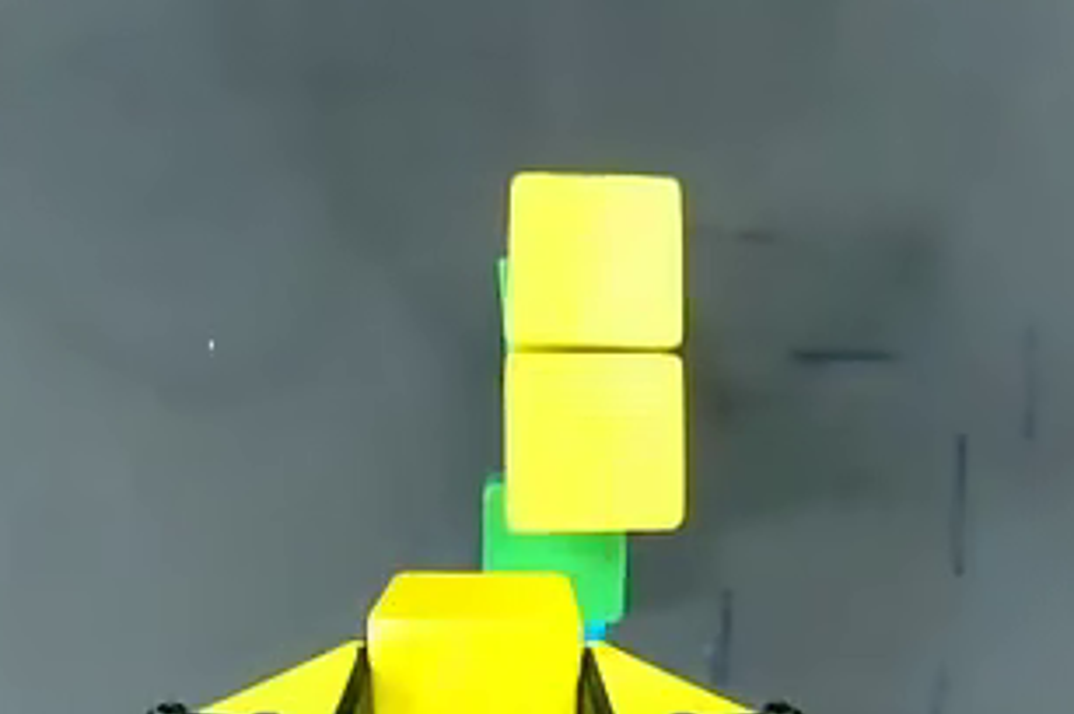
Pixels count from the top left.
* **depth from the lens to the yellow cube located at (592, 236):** 124 millimetres.
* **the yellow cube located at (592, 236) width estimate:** 29 millimetres.
